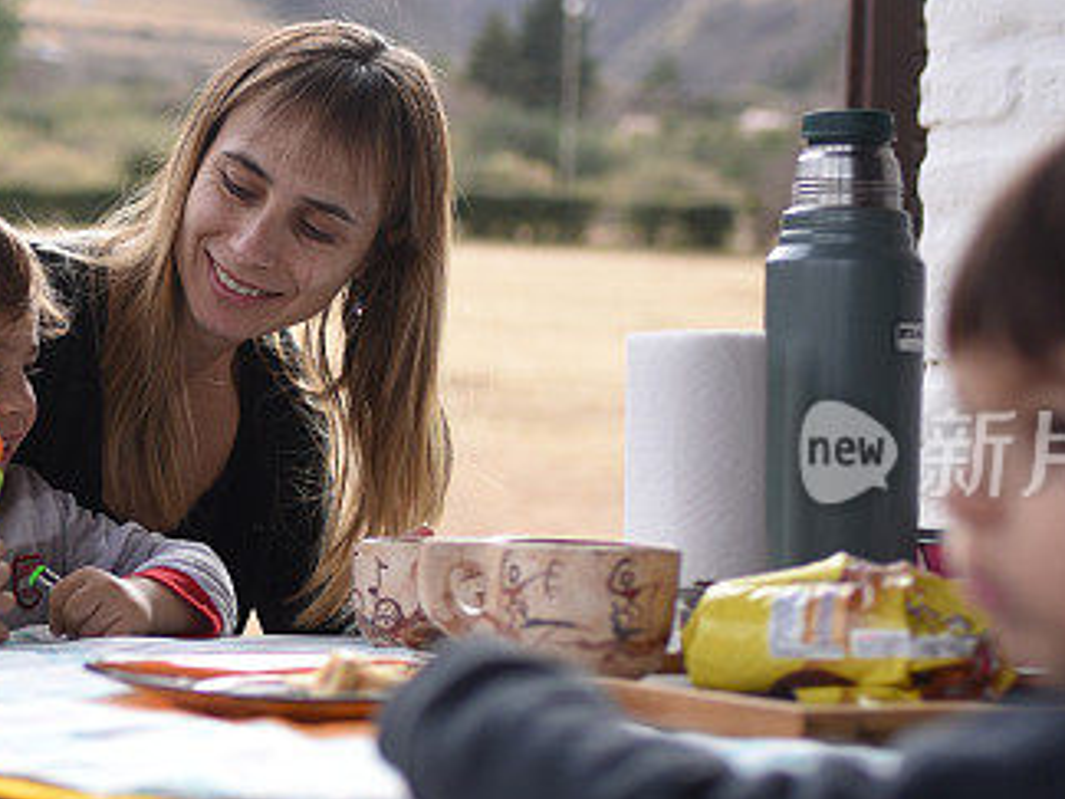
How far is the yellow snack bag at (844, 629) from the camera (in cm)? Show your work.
Edge pixels: (680, 631), (988, 633)
Real size parallel to the image plane ≈ 14.5 cm
Size in pixels = √((988 − 680)² + (633 − 631)²) = 308 px
Focal length ≈ 2290 px
Depth = focal length × real size ÷ size in pixels = 2290 × 14.5 ÷ 308 = 107.8 cm
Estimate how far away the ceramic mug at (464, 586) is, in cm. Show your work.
Edge pixels: (458, 537), (458, 637)
Real size parallel to the image plane ≈ 5.4 cm
Size in pixels = 637 − 537 = 100 px
Depth = focal length × real size ÷ size in pixels = 2290 × 5.4 ÷ 100 = 123.7 cm
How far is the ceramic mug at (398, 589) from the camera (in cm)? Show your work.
Edge pixels: (394, 536), (394, 647)
Real size parallel to the image plane ≈ 6.4 cm
Size in pixels = 647 − 536 = 111 px
Depth = focal length × real size ÷ size in pixels = 2290 × 6.4 ÷ 111 = 132.0 cm
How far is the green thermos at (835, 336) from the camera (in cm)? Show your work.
Edge pixels: (849, 107), (849, 556)
Real size parallel to the image plane ≈ 26.4 cm
Size in pixels = 556 − 107 = 449 px
Depth = focal length × real size ÷ size in pixels = 2290 × 26.4 ÷ 449 = 134.6 cm
